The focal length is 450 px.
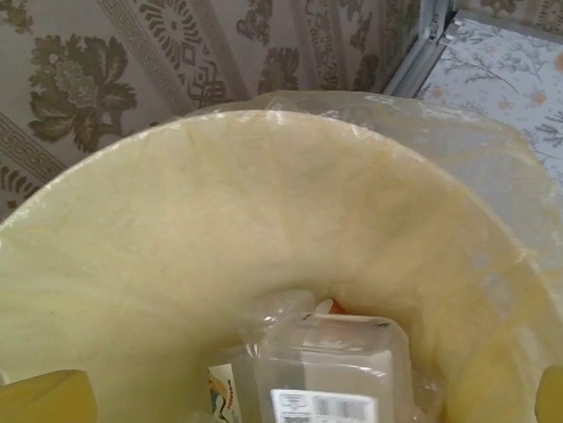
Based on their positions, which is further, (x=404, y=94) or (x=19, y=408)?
(x=404, y=94)

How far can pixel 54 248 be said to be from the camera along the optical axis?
0.225 meters

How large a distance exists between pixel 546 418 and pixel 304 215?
182 mm

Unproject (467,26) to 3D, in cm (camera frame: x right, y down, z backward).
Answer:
(24.9, -24.7, -58.7)

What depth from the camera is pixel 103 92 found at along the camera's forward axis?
0.261 metres

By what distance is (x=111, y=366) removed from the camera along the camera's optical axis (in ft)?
0.941

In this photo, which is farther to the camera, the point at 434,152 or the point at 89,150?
the point at 89,150

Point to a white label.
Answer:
(336, 409)

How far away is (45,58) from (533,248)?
235 mm

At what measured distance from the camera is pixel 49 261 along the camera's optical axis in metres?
0.225

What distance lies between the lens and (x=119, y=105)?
274mm

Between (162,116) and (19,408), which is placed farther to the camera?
(162,116)

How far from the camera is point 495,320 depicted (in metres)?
0.179

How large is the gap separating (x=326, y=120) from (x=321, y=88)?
30.0cm

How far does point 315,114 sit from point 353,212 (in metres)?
0.063

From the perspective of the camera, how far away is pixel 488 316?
0.604 feet

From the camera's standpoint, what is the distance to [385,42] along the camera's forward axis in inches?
22.40

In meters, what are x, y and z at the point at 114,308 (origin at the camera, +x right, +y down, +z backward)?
(-0.101, 0.059, -0.274)
